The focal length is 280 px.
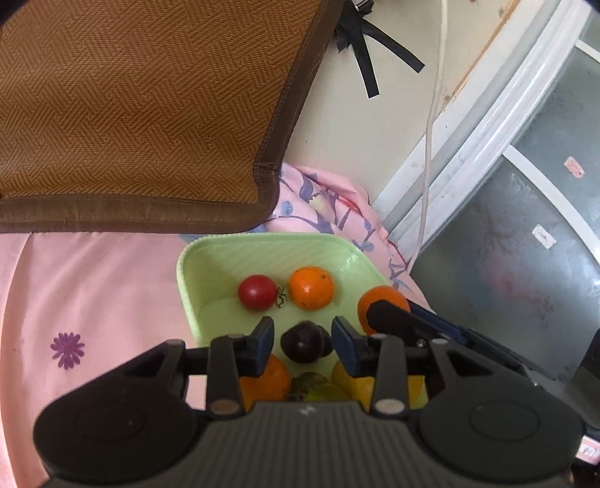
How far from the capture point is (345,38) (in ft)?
0.805

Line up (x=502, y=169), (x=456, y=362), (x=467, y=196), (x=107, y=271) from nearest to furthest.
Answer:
(x=456, y=362) < (x=107, y=271) < (x=502, y=169) < (x=467, y=196)

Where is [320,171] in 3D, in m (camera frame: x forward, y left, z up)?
(0.382, -0.019, 0.123)

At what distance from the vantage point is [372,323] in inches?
6.18

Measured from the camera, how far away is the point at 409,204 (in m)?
0.476

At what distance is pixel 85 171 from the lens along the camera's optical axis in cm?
20.3

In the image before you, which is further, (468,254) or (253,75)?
(468,254)

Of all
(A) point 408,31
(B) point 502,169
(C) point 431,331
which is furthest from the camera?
(B) point 502,169

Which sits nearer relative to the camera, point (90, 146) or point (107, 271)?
point (107, 271)

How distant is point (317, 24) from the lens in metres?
0.209

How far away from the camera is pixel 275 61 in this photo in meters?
0.228

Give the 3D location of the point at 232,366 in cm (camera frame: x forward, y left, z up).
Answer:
(8.0, 2.3, -3.3)

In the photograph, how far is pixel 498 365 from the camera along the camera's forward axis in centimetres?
6.9

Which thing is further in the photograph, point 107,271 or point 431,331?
point 107,271

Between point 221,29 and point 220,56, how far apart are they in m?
0.029

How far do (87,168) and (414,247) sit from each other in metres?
0.487

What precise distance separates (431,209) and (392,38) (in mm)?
281

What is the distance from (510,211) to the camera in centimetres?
33.9

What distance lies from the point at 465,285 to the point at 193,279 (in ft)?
1.358

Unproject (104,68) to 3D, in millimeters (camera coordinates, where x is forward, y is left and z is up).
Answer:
(155, 181, 169)

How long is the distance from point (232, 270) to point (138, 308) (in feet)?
0.249

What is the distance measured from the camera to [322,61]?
0.876 ft

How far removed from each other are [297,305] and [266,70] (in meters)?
0.230
